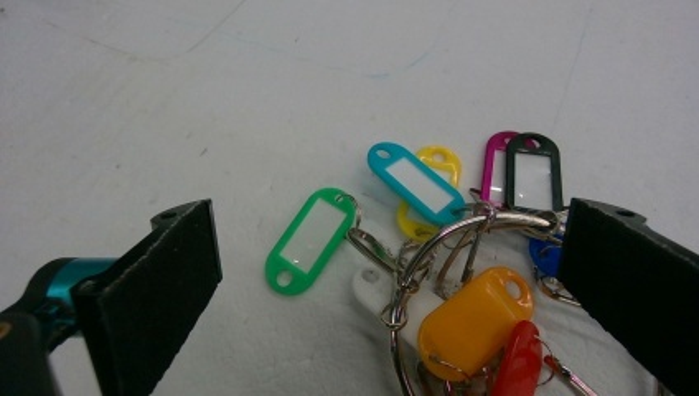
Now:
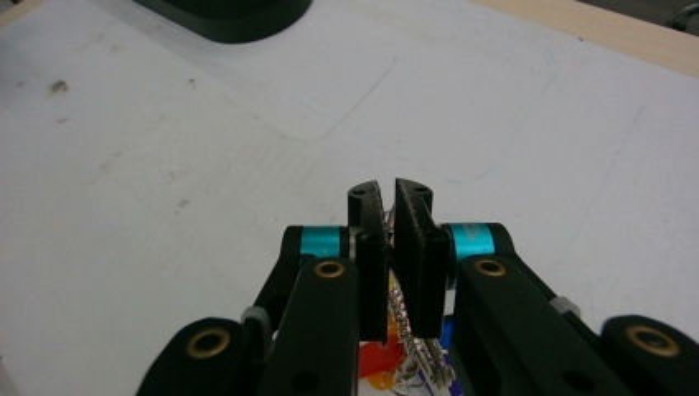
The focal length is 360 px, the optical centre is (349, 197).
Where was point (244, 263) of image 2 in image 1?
[64, 236]
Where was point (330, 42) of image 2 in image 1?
out of view
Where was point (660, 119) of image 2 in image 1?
out of view
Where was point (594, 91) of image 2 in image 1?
out of view
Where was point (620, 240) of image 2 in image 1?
[619, 111]
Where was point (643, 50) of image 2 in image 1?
out of view
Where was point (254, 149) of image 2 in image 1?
[90, 80]
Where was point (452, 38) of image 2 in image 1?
out of view
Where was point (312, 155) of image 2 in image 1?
[174, 75]
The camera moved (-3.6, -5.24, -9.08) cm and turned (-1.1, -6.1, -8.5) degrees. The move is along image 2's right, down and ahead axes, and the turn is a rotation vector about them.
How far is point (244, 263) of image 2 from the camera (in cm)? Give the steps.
In image 1: (64, 236)
Lens distortion: small
Corrected for the turn = (64, 236) rotated by (1.1, 6.1, 8.5) degrees = (120, 190)
Parallax in x = 120 - 244 = -124 px
Pixels from centre = 120 - 349 = -229 px
Depth = (focal length · move right - pixels from centre · move ahead) / parallax = (360 · (-3.6) - (-229) · (-9.08)) / (-124) = (-1296 - 2079.32) / (-124) = -3375.32 / (-124) = 27.2 cm
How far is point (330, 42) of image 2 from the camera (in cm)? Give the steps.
In image 1: out of view, so can't triangulate
Estimated depth ≈ 37.2 cm
